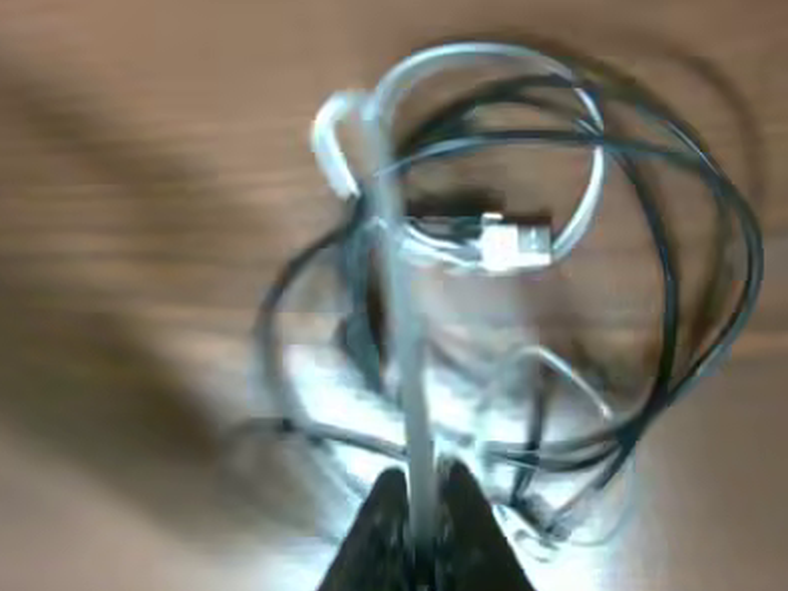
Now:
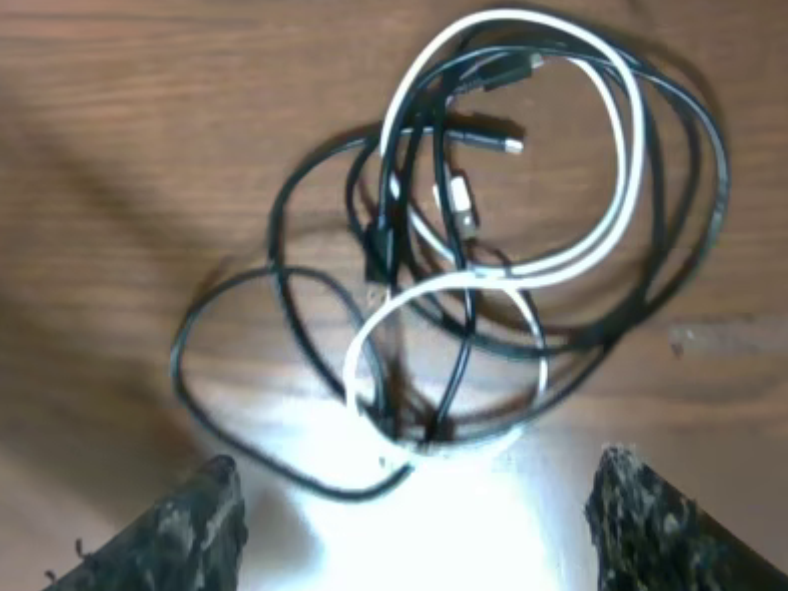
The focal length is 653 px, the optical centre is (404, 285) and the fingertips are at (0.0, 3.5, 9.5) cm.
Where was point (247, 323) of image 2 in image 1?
[234, 265]
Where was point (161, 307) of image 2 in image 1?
[134, 252]
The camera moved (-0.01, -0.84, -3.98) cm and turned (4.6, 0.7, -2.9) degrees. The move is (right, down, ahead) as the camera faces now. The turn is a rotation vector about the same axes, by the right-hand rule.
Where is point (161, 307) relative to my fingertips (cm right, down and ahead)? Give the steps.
Same point in image 1: (134, 252)
Lens distortion: small
With the camera's turn undone = (134, 252) rotated by (-4.6, -0.7, 2.9) degrees = (126, 291)
Parallax in x = 126 − 161 = -35 px
Pixels from centre = 126 − 404 = -278 px
Depth = (focal length × move right − pixels from centre × move ahead) ÷ parallax = (653 × (-0.01) − (-278) × (-3.98)) ÷ (-35) = (-6.53 − 1106.44) ÷ (-35) = -1112.97 ÷ (-35) = 31.8 cm
Right of the camera = (x − centre x) × depth ÷ focal length = (161 − 404) × 31.8 ÷ 653 = -11.8 cm
Down from the camera = (y − centre y) × depth ÷ focal length = (307 − 285) × 31.8 ÷ 653 = 1.1 cm
From the fingertips = (right, down, depth) − fingertips = (-11.8, 1.1, 31.8) − (0.0, 3.5, 9.5) = (-11.8, -2.4, 22.3) cm
Between the fingers? no
